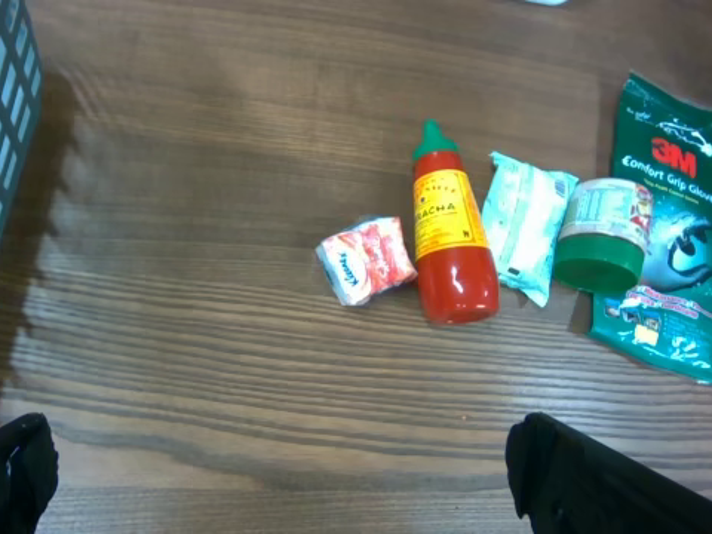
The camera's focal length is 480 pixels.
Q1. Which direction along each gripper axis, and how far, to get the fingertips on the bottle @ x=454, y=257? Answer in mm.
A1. Right by 127 millimeters / down by 83 millimeters / forward by 265 millimeters

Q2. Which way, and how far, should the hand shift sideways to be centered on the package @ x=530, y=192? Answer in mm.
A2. Right by 215 millimeters

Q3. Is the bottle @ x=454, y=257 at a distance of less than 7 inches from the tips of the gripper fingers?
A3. No

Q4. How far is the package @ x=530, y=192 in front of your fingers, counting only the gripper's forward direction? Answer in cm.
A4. 34 centimeters

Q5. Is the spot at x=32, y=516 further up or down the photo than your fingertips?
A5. Down

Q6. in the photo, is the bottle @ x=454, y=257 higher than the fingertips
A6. Yes

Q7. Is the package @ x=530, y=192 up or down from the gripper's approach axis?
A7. Down

